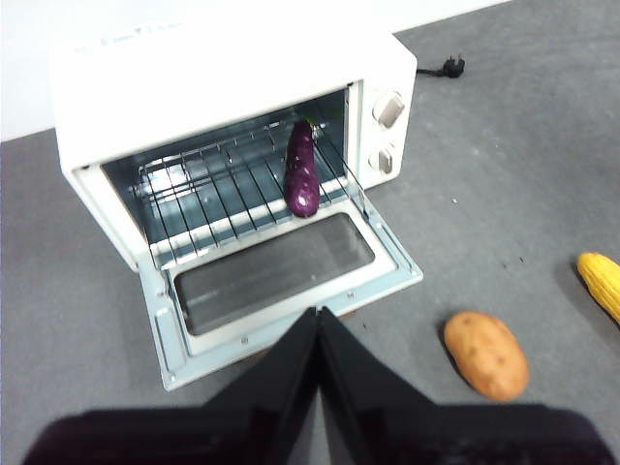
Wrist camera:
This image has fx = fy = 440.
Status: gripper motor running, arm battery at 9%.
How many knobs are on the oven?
Two knobs
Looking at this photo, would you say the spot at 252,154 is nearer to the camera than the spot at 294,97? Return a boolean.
False
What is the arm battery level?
9%
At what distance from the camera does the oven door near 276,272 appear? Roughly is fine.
Depth: 22 inches.
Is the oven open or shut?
The oven is open, with its door folded down.
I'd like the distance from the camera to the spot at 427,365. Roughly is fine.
Its depth is about 19 inches.
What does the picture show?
A white toaster oven with an eggplant on its rack sits on a grey surface, with a brown potato-like item and a yellow corn-like item nearby and a dark gripper at the bottom.
